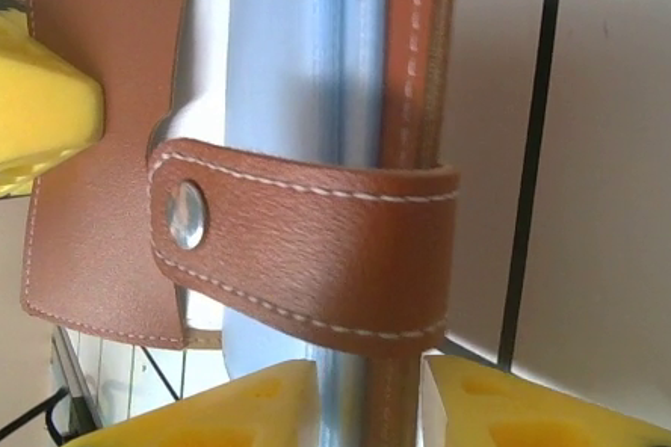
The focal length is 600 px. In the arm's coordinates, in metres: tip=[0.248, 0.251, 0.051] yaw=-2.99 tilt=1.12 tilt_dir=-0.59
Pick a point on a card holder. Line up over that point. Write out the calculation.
Card holder: pixel (315, 239)
Going straight down, the gripper lands at: (370, 388)
Gap right in the image: about 0.018 m (measured in the arm's xy plane; from this camera angle, the point appears left of the landing spot)
Gap up in the image: about 0.021 m
Image right, in the arm's axes = (cos(yaw), sin(yaw)) = (cos(-2.99), sin(-2.99)) = (-0.989, -0.151)
Image up, in the arm's axes = (-sin(yaw), cos(yaw)) = (0.151, -0.989)
Move = gap right * image right + gap up * image up = 0.018 * (-0.989, -0.151) + 0.021 * (0.151, -0.989) = (-0.015, -0.023) m
New position = tip + move = (0.248, 0.251) + (-0.015, -0.023) = (0.233, 0.228) m
Distance to move = sqrt((-0.015)^2 + (-0.023)^2) = 0.027 m
Already lined up (within 0.02 m)? 0.027 >= 0.02, so no
